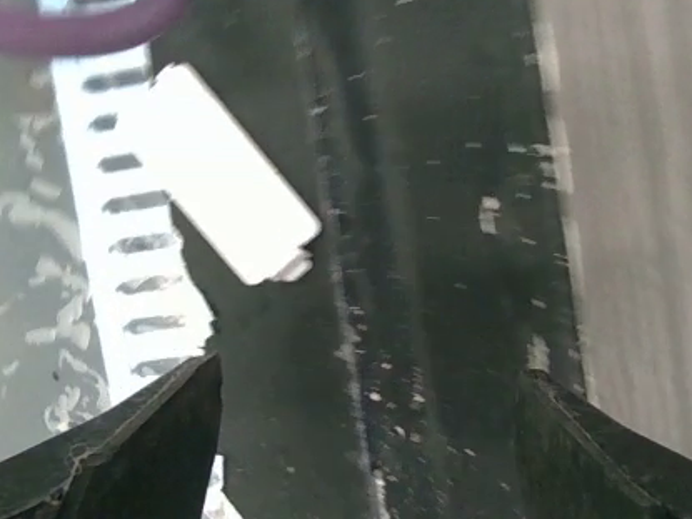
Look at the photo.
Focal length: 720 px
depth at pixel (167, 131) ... 19 centimetres
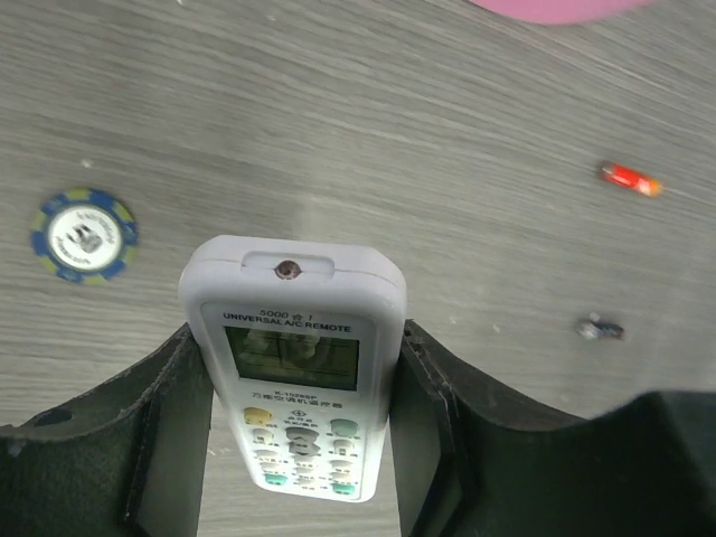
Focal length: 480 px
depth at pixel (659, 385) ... 39 centimetres
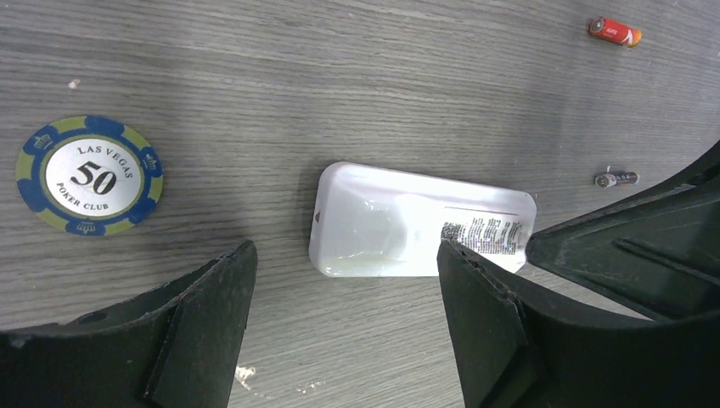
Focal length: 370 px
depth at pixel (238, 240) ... 15 centimetres
